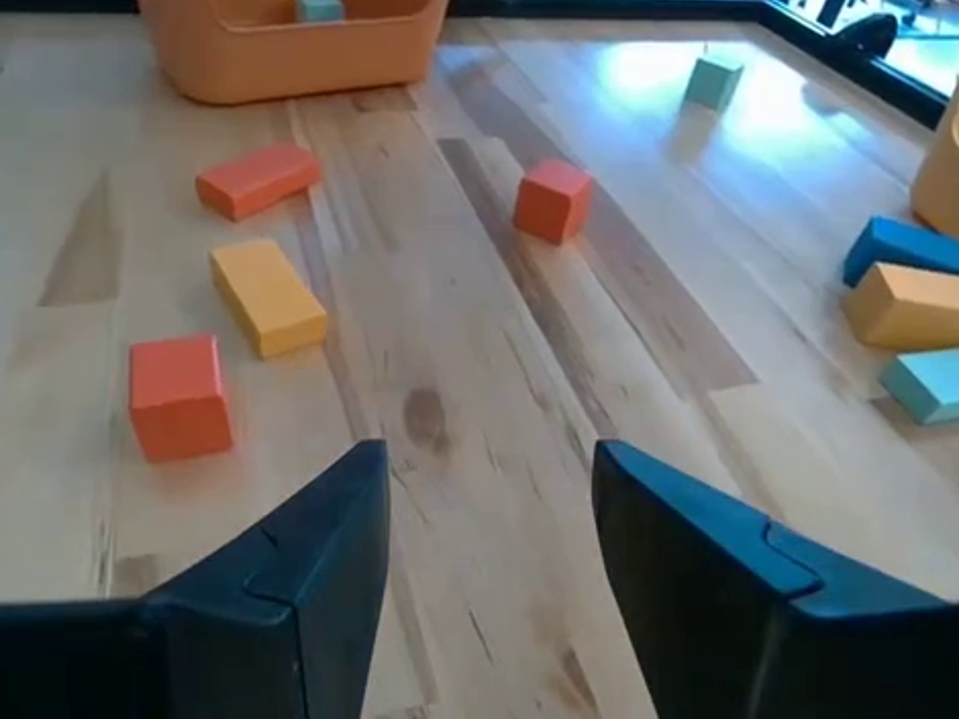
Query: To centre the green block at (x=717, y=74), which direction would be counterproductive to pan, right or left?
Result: Left.
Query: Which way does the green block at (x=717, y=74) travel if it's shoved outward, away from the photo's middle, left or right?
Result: Right.
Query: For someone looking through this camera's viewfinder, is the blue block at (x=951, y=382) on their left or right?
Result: Right.
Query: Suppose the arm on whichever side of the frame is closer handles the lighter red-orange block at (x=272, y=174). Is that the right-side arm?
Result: No.
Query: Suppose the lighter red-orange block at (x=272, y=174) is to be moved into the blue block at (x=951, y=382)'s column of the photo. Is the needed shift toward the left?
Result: No.
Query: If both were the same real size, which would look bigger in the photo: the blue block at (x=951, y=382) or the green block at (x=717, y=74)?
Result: The blue block.
